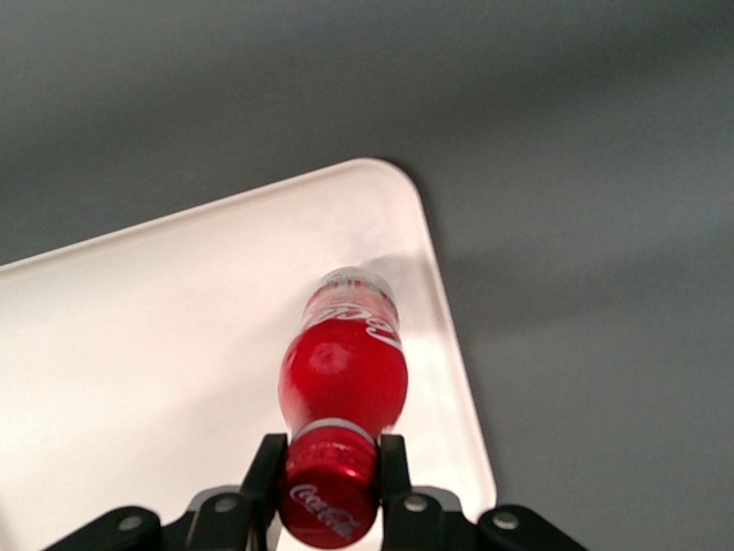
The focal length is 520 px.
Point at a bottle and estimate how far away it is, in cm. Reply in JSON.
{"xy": [342, 383], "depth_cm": 17.2}
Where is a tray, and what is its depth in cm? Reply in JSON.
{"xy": [100, 372], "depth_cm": 34.9}
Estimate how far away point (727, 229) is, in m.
0.306
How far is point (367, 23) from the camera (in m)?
0.295
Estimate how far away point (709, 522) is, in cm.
34.5
